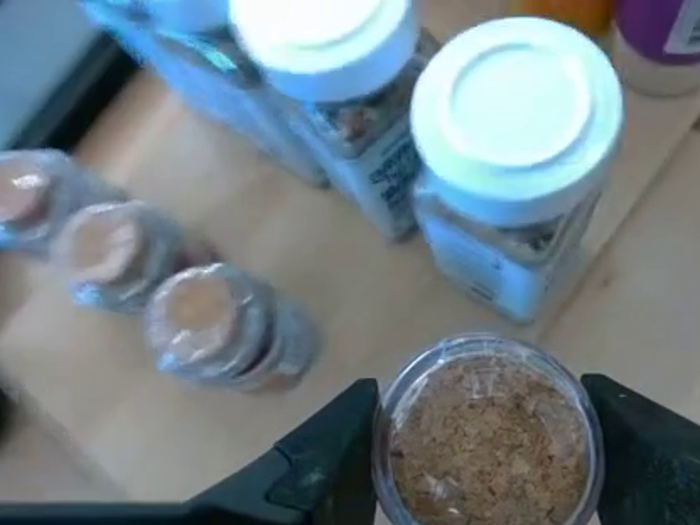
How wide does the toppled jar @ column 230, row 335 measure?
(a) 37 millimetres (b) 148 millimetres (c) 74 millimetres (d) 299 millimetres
a

